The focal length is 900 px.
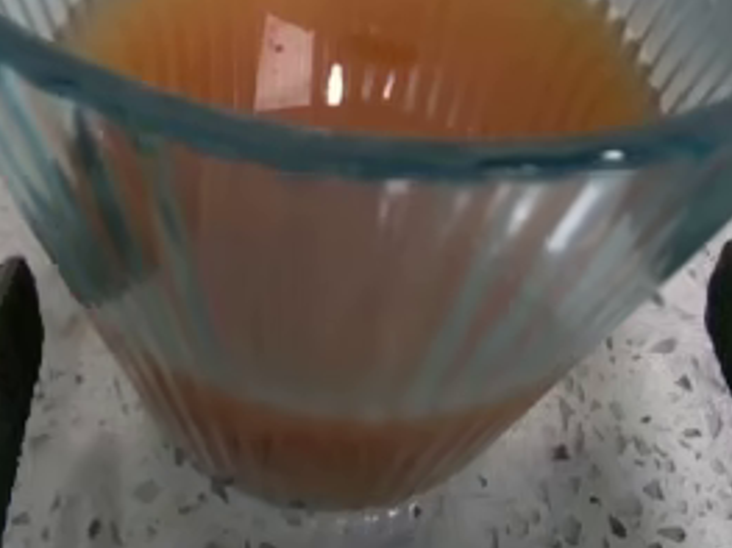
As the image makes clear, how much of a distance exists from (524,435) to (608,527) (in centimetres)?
2.0

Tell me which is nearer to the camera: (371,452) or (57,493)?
(371,452)

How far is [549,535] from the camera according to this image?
0.144 metres

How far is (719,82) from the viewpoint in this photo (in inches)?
3.87

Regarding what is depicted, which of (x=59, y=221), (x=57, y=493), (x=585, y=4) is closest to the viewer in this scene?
(x=59, y=221)

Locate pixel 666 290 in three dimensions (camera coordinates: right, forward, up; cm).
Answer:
(5.4, 16.7, -0.3)

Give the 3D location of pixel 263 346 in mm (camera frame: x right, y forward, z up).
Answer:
(-8, 70, -6)

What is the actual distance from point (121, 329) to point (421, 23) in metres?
0.066

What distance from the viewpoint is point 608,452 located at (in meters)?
0.152

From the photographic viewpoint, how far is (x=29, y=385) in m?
0.115

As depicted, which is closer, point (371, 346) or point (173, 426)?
point (371, 346)

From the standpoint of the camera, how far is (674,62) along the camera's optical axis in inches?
4.19

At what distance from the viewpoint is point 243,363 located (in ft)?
0.245

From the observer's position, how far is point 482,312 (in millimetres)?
62

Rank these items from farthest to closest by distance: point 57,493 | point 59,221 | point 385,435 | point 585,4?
point 57,493 → point 585,4 → point 385,435 → point 59,221

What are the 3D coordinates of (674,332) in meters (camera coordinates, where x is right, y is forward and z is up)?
(0.055, 0.164, -0.011)

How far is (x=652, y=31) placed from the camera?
11.1 centimetres

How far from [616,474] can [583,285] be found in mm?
97

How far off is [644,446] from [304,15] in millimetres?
89

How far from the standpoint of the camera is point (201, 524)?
140 millimetres

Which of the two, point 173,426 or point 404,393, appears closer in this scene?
point 404,393

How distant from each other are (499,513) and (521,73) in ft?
0.227

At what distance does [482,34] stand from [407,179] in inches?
3.36
